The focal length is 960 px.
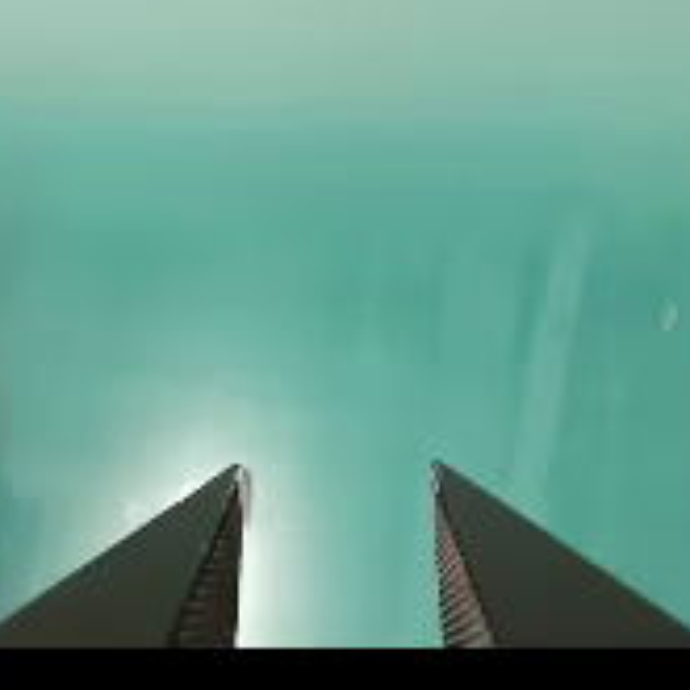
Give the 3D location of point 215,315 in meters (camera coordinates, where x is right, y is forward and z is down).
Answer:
(-0.065, 0.474, -0.015)

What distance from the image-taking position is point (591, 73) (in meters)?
0.459

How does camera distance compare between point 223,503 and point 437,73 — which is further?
point 437,73

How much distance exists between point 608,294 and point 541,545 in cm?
32.3

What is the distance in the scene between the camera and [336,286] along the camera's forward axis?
46.7cm

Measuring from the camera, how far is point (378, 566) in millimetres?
425

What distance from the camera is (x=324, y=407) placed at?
0.451 m

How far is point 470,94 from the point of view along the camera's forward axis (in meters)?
0.471

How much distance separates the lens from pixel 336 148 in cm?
48.8

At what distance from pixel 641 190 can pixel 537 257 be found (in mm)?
56

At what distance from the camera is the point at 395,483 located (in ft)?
1.426

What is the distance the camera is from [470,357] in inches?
17.51

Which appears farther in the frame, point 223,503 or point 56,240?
point 56,240

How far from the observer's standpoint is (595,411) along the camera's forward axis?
427 mm

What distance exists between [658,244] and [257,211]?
0.193 metres

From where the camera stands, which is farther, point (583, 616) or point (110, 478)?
point (110, 478)

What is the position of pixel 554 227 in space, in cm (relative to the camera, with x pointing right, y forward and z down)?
(9.7, 45.6, -5.5)

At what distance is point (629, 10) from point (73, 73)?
0.933ft

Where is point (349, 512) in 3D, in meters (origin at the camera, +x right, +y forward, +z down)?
(0.002, 0.435, 0.076)

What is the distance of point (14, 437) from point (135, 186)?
0.146m

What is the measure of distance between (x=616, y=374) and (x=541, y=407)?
3.6cm
